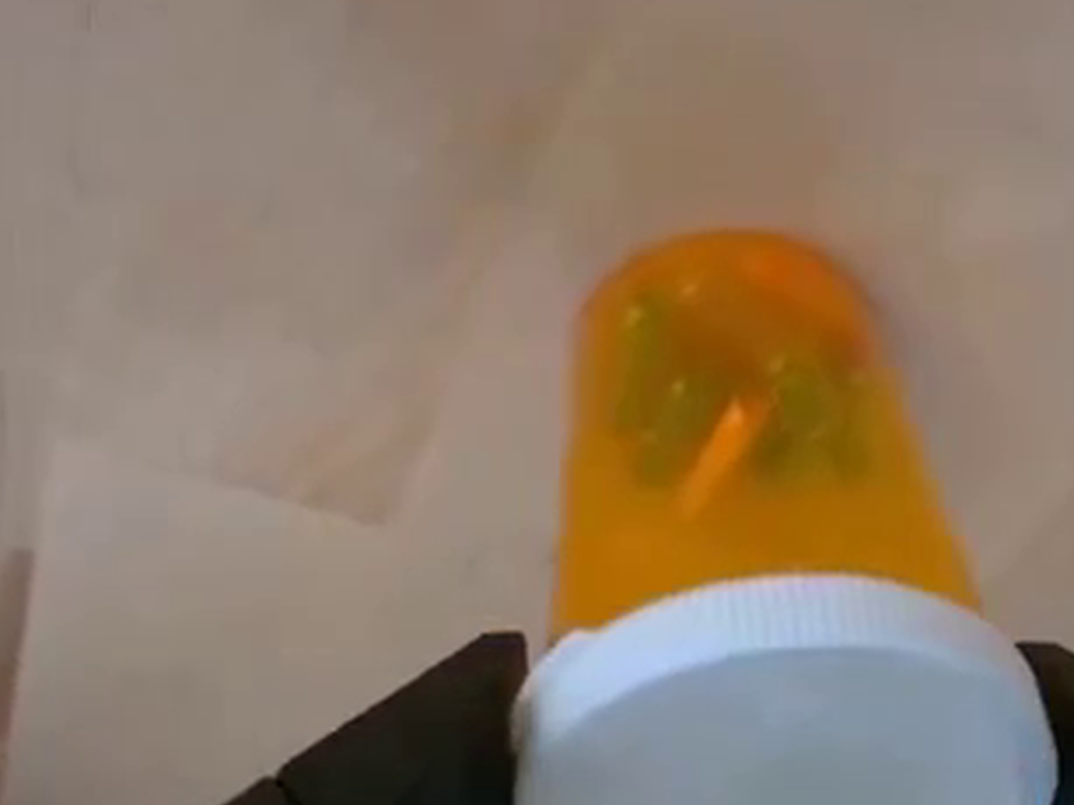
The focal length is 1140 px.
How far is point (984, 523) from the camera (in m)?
0.165
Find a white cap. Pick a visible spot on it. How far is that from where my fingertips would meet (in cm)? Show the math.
Where the fingertips would meet: pixel (784, 702), depth ≈ 11.0 cm
White cap: pixel (785, 740), depth ≈ 8.7 cm
Forward = object depth - fingertip depth = 8.7 - 11.0 = -2.3 cm
Right of the fingertips ≈ -0.2 cm
Down from the fingertips ≈ -0.1 cm
Distance = √(forward² + right² + down²) = √((-2.3)² + (-0.2)² + (-0.1)²) = 2.3 cm
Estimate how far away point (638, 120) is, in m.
0.121
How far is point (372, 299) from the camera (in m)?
0.133
